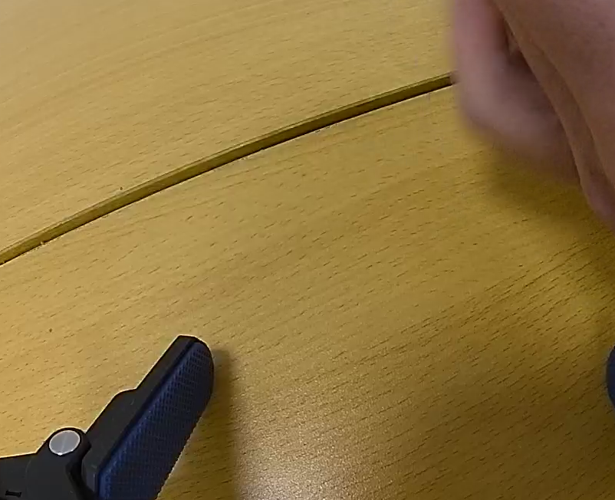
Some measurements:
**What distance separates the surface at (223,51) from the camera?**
Its depth is about 19.5cm.

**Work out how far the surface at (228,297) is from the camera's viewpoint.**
Somewhere near 13.4cm.

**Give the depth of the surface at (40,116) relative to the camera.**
Close to 19.9cm.

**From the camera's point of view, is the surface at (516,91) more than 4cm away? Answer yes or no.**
Yes

